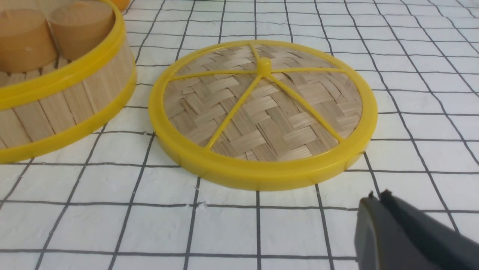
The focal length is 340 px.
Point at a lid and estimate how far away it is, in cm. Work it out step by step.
Pixel: (292, 101)
Opposite edges: (164, 93), (362, 112)
Size in pixels = sqrt((362 - 164)^2 + (112 - 93)^2) = 199 px
True size: about 19.1 cm
Depth = focal length * true size / size in pixels = 340 * 19.1 / 199 = 32.6 cm
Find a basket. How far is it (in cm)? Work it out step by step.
Pixel: (263, 108)
Opposite edges: (149, 115), (377, 115)
Size in pixels = 377 - 149 = 228 px
True size: about 21.1 cm
Depth = focal length * true size / size in pixels = 340 * 21.1 / 228 = 31.5 cm
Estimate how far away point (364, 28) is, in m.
0.48
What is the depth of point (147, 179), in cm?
28.8
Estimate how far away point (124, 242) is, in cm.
24.5
